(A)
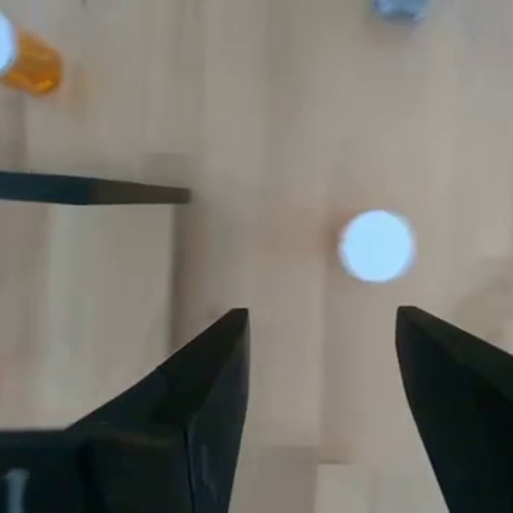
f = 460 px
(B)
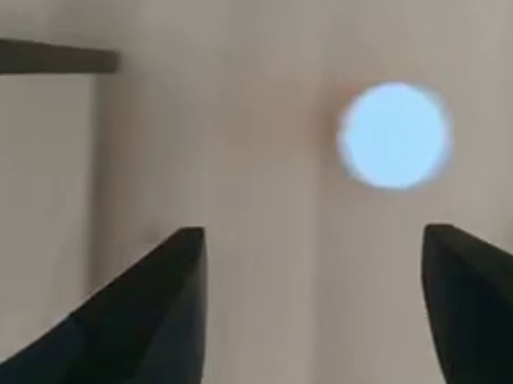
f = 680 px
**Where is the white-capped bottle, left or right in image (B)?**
Right.

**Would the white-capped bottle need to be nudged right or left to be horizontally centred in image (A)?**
Left.

